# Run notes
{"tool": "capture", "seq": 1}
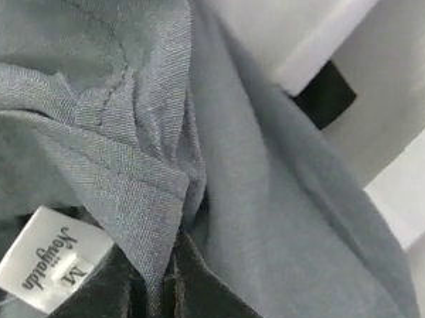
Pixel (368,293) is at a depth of 7.5 inches.
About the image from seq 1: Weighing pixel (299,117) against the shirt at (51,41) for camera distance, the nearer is the shirt at (51,41).
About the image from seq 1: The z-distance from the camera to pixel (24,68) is 5.0 inches.
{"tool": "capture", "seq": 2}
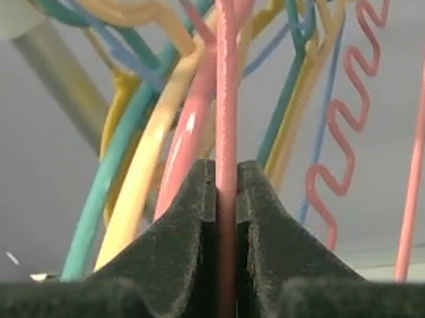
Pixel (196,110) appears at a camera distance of 9.5 inches.
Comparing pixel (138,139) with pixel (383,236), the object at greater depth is pixel (383,236).
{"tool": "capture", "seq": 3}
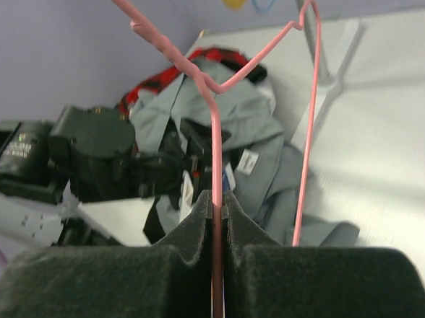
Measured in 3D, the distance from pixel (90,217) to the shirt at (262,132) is 22.6 inches.
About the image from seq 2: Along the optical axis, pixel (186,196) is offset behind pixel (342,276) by 1.5 inches.
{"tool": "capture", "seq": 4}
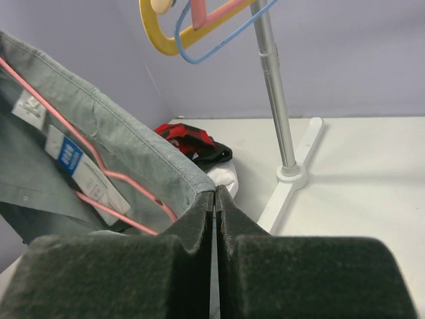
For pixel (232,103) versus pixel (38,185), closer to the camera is pixel (38,185).
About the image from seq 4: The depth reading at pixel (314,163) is 20.9 inches.
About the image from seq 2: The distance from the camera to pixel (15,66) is 28.2 inches.
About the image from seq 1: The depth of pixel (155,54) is 4.5 inches.
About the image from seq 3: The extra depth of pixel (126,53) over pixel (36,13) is 7.3 inches.
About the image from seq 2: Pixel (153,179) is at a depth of 9.2 inches.
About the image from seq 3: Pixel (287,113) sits 23.8 inches from the camera.
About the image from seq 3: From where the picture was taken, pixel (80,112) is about 10.0 inches away.
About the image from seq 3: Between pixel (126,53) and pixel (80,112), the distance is 28.1 inches.
